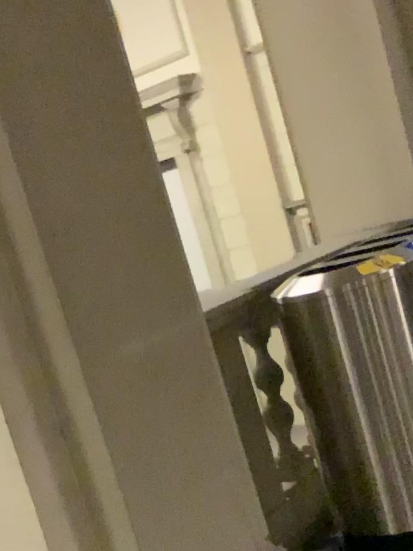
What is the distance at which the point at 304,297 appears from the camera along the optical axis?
3.33m

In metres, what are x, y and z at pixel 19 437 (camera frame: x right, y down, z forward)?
(-0.49, 0.43, 2.58)

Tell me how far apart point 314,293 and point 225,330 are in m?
0.55

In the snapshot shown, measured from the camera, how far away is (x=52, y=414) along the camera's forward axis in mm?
2697

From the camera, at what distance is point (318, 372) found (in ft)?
11.2

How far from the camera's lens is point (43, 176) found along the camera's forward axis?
2.67 meters

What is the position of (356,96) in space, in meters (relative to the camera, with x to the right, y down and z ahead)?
(0.68, -0.81, 4.68)

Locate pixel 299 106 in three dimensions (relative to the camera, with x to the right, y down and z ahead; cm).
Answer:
(45, -81, 490)

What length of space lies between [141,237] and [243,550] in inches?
39.8

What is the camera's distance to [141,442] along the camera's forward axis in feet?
9.10

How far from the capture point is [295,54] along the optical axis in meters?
4.84

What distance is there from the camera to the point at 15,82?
263 centimetres

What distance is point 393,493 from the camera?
334 cm

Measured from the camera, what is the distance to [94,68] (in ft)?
9.47
